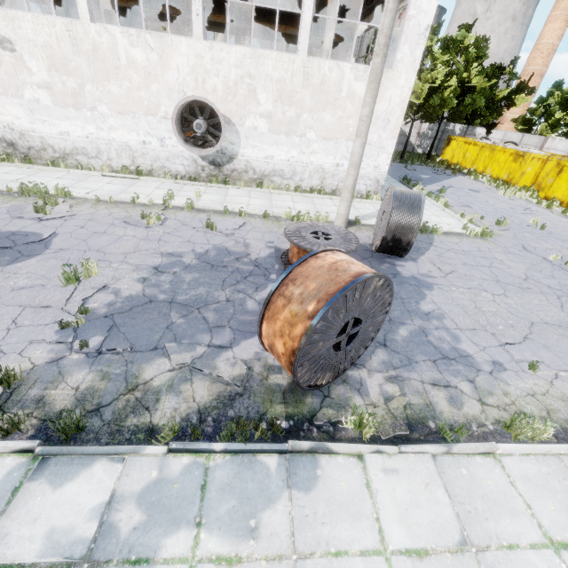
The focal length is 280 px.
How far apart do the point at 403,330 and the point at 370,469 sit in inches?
128

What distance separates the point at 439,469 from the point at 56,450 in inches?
190

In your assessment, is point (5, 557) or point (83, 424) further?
point (83, 424)

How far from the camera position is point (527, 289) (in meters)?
8.45

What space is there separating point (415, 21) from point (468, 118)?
99.9ft

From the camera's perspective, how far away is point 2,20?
34.2ft

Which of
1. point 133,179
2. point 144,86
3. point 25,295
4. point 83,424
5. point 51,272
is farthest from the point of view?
point 133,179

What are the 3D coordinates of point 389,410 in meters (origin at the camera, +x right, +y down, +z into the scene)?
(1.64, 1.97, 4.43)

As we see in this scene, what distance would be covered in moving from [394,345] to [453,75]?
32.4m

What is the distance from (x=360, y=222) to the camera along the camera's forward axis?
1139cm

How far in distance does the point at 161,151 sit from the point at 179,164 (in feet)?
3.06

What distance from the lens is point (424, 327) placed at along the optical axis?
6367 millimetres

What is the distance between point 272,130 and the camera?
1287 centimetres

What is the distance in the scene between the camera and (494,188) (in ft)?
71.6

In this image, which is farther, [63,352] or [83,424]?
[63,352]

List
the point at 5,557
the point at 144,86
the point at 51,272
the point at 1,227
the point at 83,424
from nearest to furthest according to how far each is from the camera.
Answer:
the point at 5,557
the point at 83,424
the point at 51,272
the point at 1,227
the point at 144,86

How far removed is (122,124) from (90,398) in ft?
41.8

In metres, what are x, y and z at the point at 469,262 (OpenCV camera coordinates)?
(6.28, -0.74, 9.63)

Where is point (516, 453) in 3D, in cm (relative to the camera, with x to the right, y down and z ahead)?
(337, 244, 411)

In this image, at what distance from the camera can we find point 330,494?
3.42 meters

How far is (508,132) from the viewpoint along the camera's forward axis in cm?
3186

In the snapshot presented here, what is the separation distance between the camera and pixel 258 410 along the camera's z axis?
13.8 feet

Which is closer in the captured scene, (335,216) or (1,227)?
(1,227)
